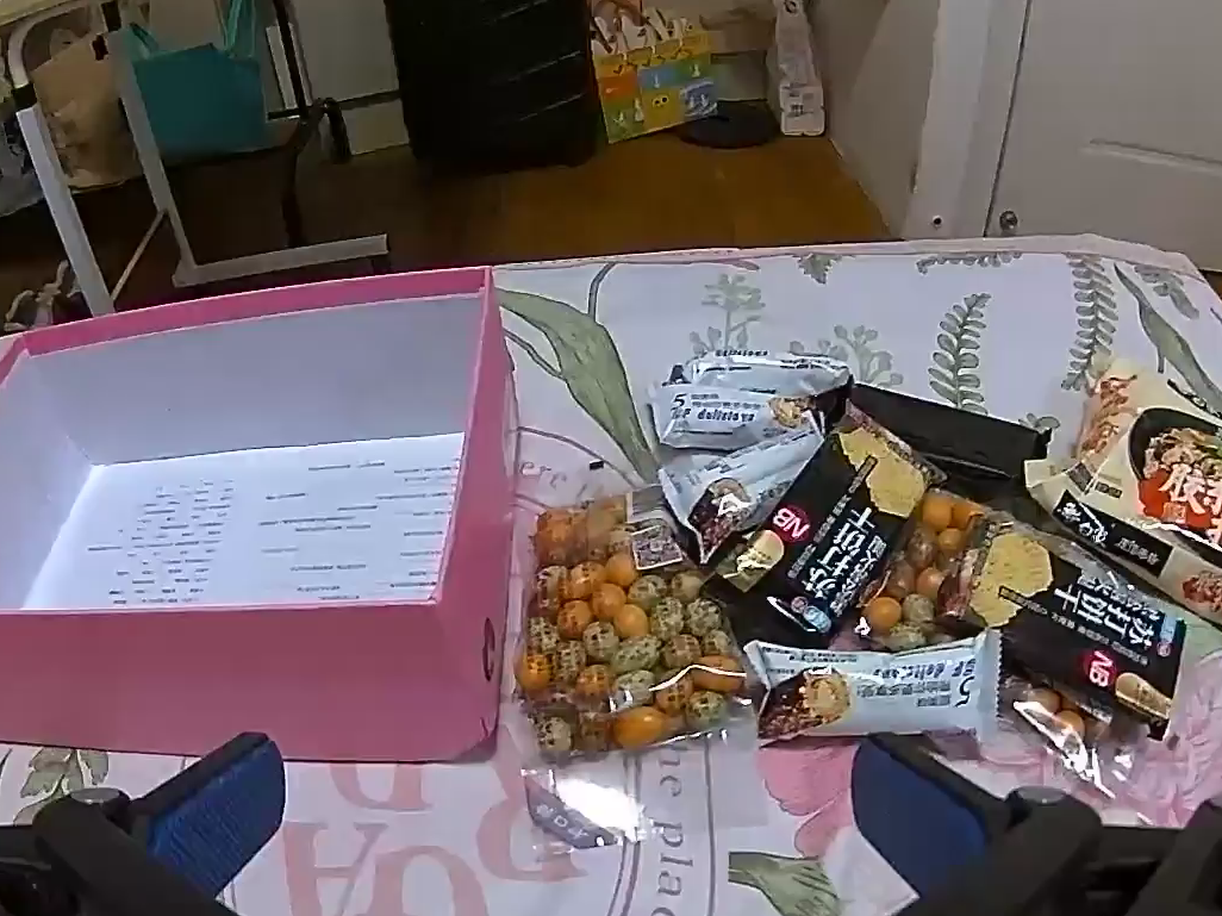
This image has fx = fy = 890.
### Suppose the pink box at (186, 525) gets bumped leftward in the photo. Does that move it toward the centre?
no

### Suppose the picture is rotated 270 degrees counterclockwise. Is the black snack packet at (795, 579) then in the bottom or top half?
bottom

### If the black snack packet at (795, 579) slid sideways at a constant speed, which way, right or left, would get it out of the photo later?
left

